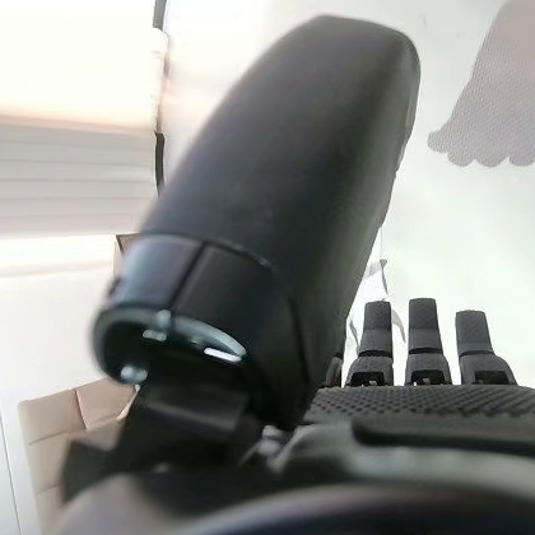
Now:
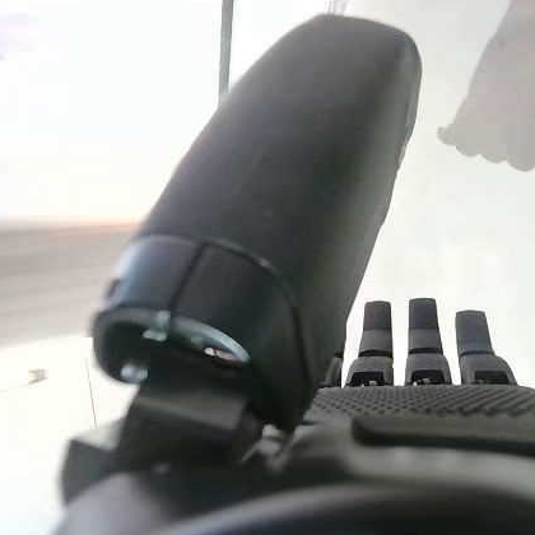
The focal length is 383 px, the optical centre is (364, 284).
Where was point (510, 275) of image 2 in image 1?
[398, 248]
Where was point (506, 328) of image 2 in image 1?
[388, 293]
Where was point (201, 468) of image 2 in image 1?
on the gripper
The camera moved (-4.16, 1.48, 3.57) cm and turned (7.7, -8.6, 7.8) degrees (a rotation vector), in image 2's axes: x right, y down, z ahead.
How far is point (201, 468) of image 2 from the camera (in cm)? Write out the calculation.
In image 1: it moves with the camera, so can't triangulate
Depth by eye ≈ 5.4 cm
